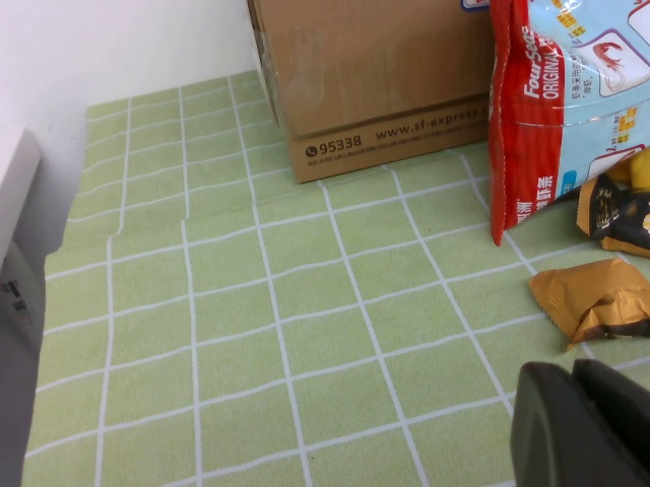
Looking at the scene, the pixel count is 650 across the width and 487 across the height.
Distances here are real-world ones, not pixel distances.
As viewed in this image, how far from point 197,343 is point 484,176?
219mm

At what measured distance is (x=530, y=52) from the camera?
300mm

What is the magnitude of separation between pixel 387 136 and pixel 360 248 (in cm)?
9.2

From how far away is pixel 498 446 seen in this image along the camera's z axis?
26.9cm

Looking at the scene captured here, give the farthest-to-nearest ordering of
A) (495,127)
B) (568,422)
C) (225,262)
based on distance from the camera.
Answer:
(225,262) > (495,127) > (568,422)

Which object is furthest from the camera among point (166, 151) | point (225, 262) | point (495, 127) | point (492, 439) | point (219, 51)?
point (219, 51)

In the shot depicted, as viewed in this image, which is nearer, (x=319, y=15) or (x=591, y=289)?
(x=591, y=289)

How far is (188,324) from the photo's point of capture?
353 millimetres

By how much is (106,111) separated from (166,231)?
0.745ft

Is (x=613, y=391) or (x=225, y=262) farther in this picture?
(x=225, y=262)

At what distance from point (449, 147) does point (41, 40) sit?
14.32 inches

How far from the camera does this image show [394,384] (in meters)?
0.302

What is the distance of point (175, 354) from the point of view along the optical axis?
1.108 feet

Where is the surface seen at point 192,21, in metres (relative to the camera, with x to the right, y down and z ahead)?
(-0.117, -0.208, 0.557)

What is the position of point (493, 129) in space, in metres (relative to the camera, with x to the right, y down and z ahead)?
(0.095, -0.068, 0.343)

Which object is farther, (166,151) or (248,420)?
(166,151)

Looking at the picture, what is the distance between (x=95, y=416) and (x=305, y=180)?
211 millimetres

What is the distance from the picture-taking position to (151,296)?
37.5 cm

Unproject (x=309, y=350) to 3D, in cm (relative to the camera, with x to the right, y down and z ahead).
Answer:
(-0.7, 5.3, 32.6)

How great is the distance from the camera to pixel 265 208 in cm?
42.4

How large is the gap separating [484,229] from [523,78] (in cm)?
9.9

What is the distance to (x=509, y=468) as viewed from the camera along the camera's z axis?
0.262m

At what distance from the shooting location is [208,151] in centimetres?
49.9
